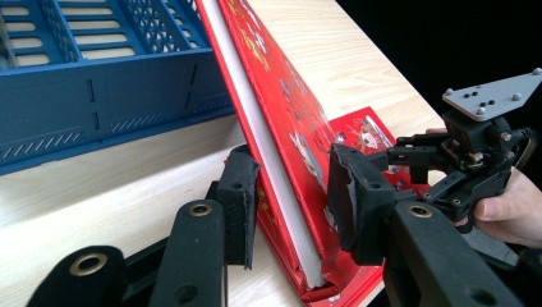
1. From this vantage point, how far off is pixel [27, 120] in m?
0.192
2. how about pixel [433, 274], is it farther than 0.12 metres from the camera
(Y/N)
N.
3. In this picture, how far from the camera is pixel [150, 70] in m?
0.216
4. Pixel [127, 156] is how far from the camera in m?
0.259
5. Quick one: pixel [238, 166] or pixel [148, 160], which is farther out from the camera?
pixel [148, 160]
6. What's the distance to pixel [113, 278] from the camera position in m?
0.052
